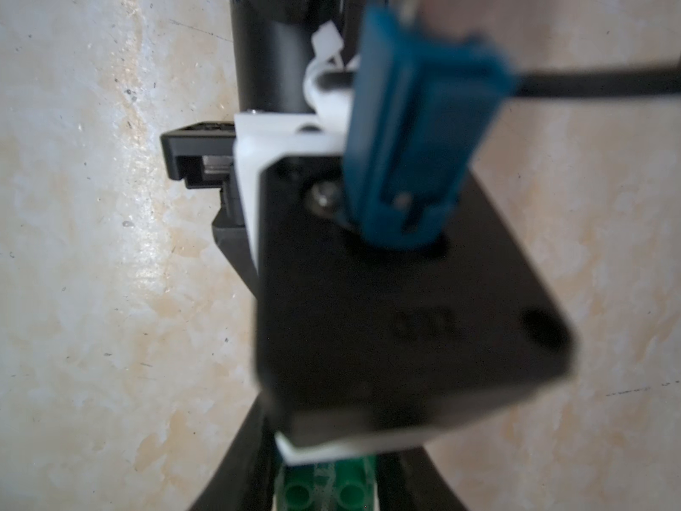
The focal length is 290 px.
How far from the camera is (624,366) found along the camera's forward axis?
25.7 centimetres

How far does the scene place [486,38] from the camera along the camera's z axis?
6.71 inches

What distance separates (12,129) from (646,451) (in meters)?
0.525

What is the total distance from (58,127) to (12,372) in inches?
5.35

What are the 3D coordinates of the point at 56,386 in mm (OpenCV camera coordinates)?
(-173, 74, 162)

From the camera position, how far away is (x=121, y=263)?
0.155m

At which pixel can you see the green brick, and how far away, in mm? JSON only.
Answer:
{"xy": [323, 489], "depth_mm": 87}

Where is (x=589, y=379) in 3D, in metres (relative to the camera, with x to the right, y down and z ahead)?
(0.203, 0.095, 0.252)

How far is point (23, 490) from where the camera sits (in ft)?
0.568

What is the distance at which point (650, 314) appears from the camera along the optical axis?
24.8 cm

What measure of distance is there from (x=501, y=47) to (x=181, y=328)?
247mm

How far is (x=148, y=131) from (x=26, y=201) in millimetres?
72

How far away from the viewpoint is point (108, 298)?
158mm

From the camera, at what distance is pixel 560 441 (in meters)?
0.263

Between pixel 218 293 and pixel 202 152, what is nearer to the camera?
pixel 202 152

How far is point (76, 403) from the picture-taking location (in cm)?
16.8

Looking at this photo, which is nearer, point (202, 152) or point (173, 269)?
point (202, 152)

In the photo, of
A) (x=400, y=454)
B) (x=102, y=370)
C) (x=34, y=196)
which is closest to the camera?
(x=400, y=454)
